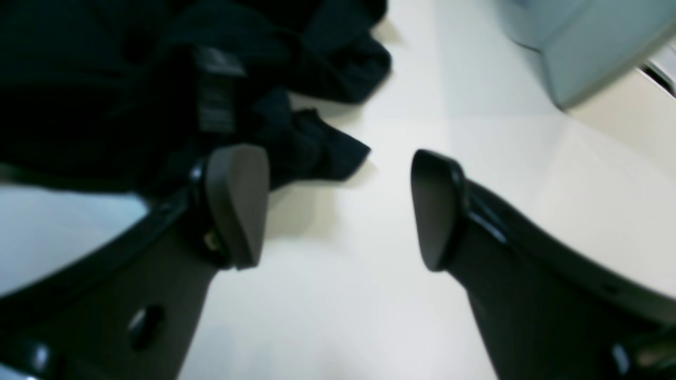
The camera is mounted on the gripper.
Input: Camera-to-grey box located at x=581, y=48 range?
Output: about 360 mm
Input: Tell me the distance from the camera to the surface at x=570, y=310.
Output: about 53 mm
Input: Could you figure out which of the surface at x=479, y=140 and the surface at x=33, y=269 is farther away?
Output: the surface at x=479, y=140
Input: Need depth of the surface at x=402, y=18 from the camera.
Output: about 358 mm
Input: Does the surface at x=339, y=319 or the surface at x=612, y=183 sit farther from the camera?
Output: the surface at x=612, y=183
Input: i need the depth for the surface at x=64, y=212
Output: about 185 mm
